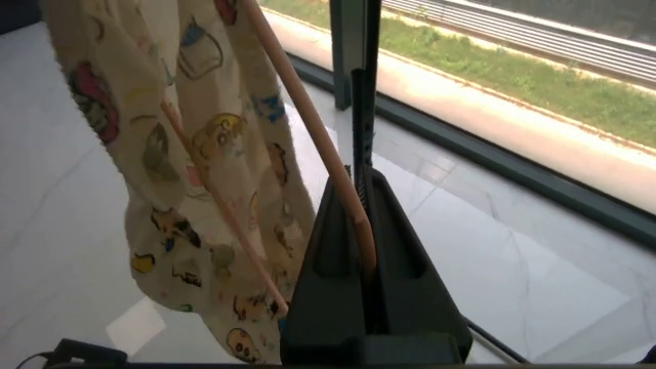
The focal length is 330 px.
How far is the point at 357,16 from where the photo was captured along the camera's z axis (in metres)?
1.127

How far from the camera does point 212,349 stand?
860mm
